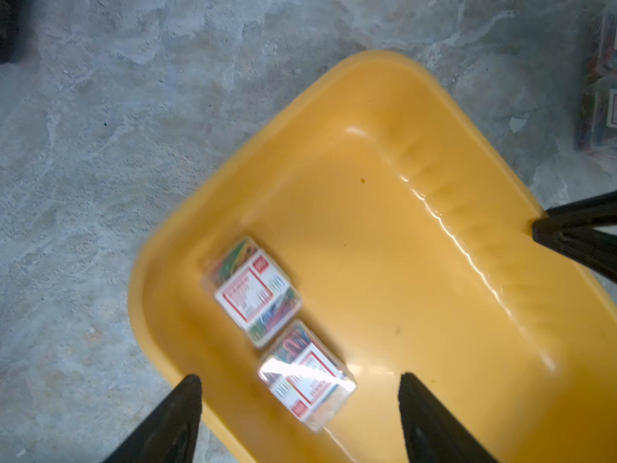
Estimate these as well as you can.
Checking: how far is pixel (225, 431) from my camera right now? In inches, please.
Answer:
5.8 inches
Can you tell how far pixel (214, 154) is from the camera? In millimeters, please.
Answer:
228 millimeters
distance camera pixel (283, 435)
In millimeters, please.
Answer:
198 millimeters
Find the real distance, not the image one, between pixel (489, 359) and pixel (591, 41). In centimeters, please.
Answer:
32.3 centimeters
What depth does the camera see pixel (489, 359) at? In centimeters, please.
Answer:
24.8 centimeters
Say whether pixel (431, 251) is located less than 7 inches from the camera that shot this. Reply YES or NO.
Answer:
NO
